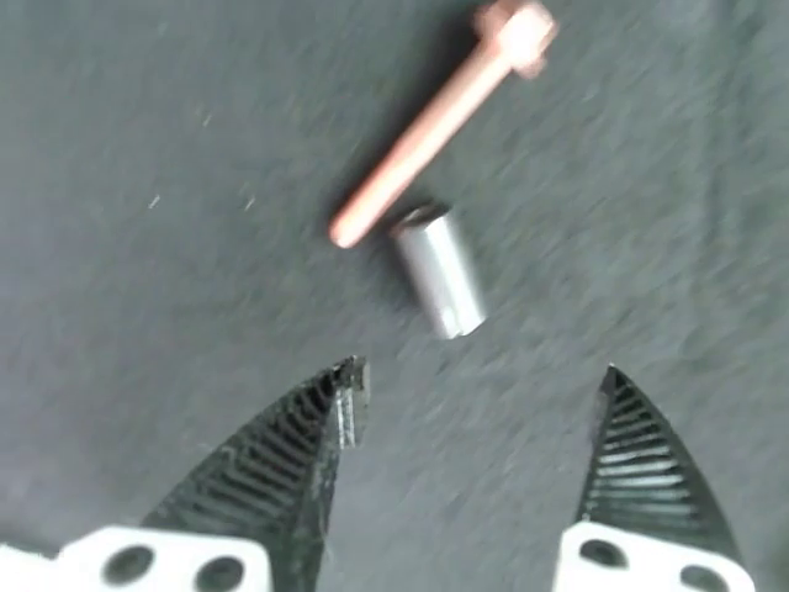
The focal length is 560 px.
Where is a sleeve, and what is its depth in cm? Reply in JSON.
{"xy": [438, 270], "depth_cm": 16.9}
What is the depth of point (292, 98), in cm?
15.8
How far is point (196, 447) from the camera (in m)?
0.21
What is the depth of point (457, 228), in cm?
17.5
